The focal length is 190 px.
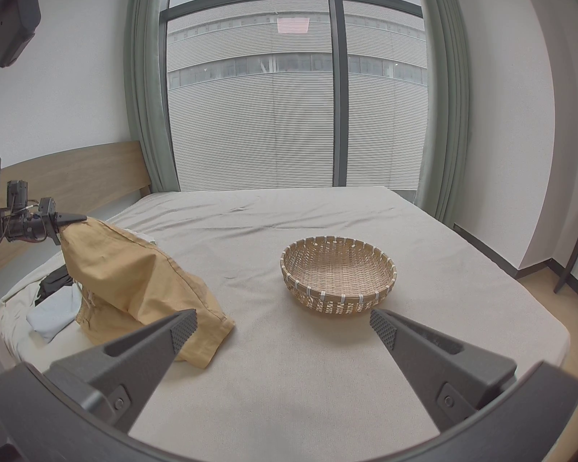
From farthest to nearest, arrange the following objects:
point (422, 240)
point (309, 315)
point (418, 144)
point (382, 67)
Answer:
point (418, 144)
point (382, 67)
point (422, 240)
point (309, 315)

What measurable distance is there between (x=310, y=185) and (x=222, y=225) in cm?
89.3

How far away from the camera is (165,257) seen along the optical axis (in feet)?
1.10

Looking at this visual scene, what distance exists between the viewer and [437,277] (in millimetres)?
457

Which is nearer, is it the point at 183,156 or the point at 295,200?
the point at 295,200

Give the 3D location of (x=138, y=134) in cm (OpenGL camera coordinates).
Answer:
(-122.2, 76.7, -114.3)

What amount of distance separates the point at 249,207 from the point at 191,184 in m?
0.83

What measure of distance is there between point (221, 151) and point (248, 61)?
73.9 cm

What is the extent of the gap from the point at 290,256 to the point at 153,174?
1.49 m

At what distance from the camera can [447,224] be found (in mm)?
1323

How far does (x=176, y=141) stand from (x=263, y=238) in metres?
1.30

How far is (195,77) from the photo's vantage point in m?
1.10

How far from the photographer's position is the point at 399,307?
0.39 meters

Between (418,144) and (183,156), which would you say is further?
(183,156)

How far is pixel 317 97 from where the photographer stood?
1203 mm

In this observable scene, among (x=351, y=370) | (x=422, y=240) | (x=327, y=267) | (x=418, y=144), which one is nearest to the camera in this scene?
(x=351, y=370)

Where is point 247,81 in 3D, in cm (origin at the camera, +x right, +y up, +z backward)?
(-30.7, 110.8, -113.8)

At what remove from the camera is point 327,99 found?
1.21 meters

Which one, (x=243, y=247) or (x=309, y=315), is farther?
(x=243, y=247)

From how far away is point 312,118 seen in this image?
1.27 meters

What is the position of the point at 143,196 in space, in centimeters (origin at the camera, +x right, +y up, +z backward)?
(-125.3, 28.1, -134.8)

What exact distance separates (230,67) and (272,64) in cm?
32.1

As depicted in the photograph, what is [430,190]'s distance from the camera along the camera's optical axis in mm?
1252
